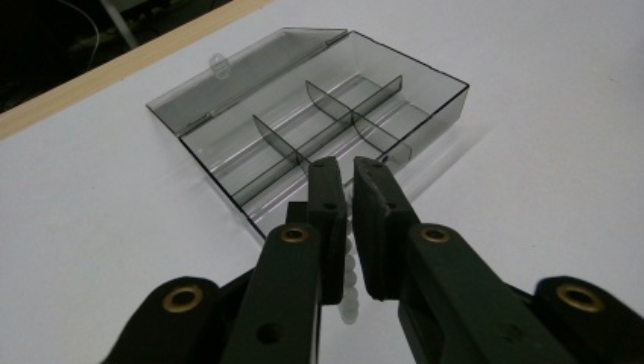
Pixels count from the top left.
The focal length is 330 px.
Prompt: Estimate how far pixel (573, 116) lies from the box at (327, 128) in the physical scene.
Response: 7.9 inches

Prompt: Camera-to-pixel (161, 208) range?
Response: 10.4 inches

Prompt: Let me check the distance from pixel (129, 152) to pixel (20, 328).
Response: 6.1 inches

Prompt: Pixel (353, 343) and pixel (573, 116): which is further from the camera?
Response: pixel (573, 116)

